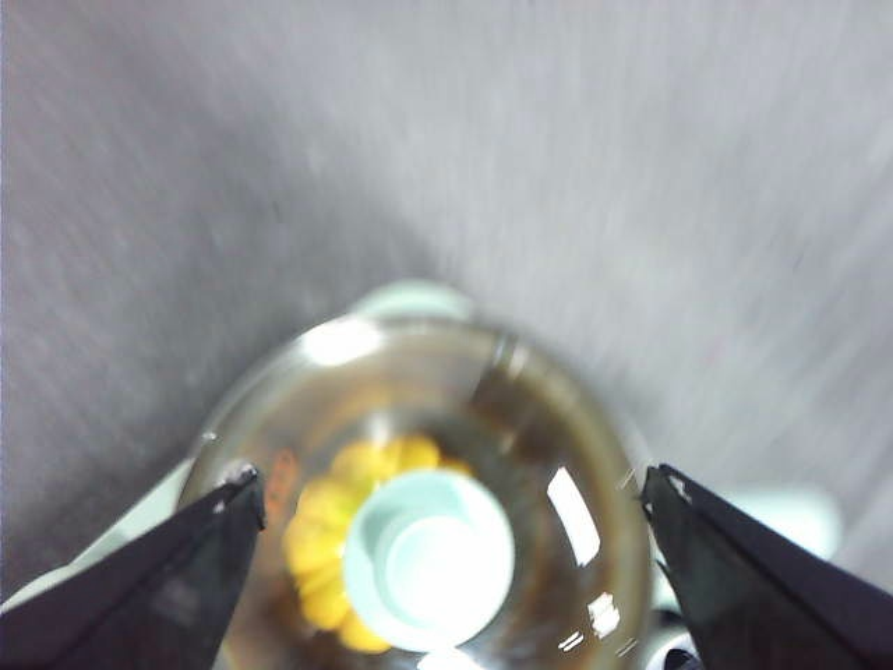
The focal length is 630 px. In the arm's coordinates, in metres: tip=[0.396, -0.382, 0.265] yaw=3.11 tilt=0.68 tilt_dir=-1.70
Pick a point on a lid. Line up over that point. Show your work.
Lid: at (417, 487)
Spot straight below the gripper: (447, 504)
Error right in the image: about -0.007 m
Error up in the image: about 0.006 m
Image right, in the arm's axes = (cos(yaw), sin(yaw)) = (cos(3.11), sin(3.11)) = (-1.000, 0.032)
Image up, in the arm's axes = (-sin(yaw), cos(yaw)) = (-0.032, -1.000)
Move = error right * image right + error up * image up = -0.007 * (-1.000, 0.032) + 0.006 * (-0.032, -1.000) = (0.007, -0.006) m
Target = tip + move = (0.396, -0.382) + (0.007, -0.006) = (0.403, -0.388) m
Length of the move = sqrt(0.007^2 + (-0.006)^2) = 0.009 m
Lined up to begin with (within 0.02 m)? 0.009 < 0.02, so yes
